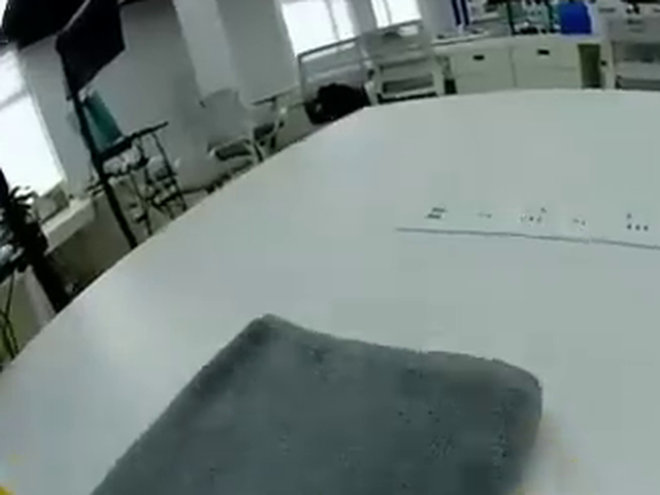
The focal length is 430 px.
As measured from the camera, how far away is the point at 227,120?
3451mm

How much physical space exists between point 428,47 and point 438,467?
2941 millimetres

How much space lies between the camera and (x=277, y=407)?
0.20 m

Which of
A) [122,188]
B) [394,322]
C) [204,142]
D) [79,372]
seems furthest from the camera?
[204,142]

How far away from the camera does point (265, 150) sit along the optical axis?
11.745 ft

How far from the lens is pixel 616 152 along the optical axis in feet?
1.29

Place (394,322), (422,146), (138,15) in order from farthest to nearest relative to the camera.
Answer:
(138,15) > (422,146) > (394,322)

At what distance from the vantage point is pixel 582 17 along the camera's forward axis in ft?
7.50

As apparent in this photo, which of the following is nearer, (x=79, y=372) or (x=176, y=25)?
(x=79, y=372)

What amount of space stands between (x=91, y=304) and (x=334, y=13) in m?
5.88

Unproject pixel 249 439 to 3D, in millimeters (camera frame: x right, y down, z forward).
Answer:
(-43, 91, 191)

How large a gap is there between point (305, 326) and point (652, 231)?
0.870 ft

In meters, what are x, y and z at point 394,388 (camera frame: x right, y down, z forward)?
(0.028, 0.063, 0.183)

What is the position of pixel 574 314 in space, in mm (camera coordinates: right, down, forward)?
(137, 35, 209)

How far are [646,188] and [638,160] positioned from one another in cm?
8.0

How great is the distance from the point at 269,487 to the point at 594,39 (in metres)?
2.75

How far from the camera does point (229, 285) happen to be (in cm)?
39.6

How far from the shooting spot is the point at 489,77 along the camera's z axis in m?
2.41

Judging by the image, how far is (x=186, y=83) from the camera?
457.8 cm

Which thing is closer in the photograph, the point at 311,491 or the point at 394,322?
the point at 311,491

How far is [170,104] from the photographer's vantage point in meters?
4.47

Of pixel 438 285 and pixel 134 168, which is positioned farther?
pixel 134 168

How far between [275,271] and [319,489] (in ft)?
0.81
